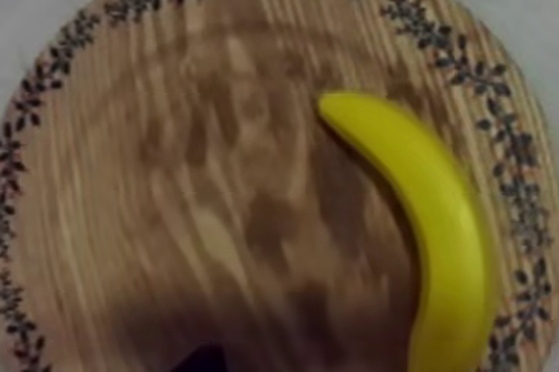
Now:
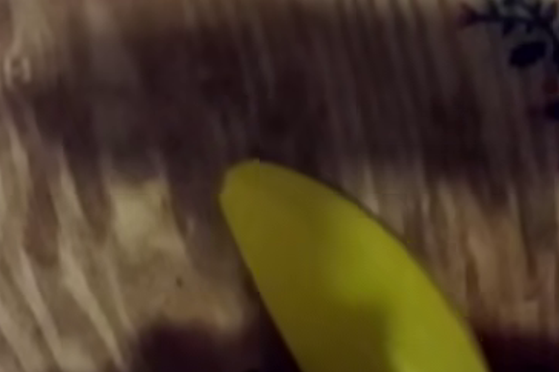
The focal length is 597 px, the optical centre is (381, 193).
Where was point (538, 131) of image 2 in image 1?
[432, 73]
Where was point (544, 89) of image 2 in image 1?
[433, 56]
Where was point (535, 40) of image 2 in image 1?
[426, 37]
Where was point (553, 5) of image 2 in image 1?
[432, 22]
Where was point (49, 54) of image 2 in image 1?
[208, 61]
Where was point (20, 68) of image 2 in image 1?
[189, 69]
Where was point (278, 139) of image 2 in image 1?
[321, 89]
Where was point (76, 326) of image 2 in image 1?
[209, 197]
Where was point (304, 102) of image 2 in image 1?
[332, 73]
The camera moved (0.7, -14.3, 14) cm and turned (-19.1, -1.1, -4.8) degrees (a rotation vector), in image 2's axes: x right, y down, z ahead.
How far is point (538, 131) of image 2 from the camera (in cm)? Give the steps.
In image 1: (432, 73)
Lens distortion: small
With the camera's turn undone = (432, 73) rotated by (19.1, 1.1, 4.8) degrees = (472, -152)
Shift in y = -152 - 131 = -283 px
Pixels from centre = -152 - 193 = -345 px
Depth = (focal length * move down - pixels from centre * move ahead) / shift = (597 * (-14.3) - (-345) * 14) / (-283) = (-8537.1 - (-4830)) / (-283) = -3707.1 / (-283) = 13.1 cm
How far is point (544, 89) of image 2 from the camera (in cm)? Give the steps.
In image 1: (433, 56)
Lens distortion: too large to triangulate
Estimated depth: about 12.9 cm
